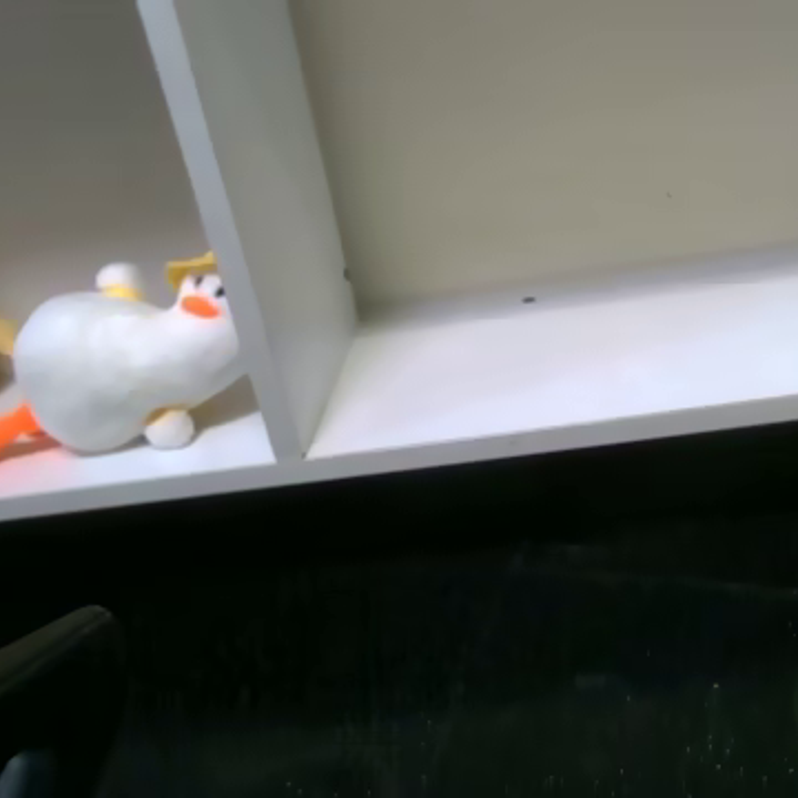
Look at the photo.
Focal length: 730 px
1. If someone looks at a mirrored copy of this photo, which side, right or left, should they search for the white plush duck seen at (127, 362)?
right
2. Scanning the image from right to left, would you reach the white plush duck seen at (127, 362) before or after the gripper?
after
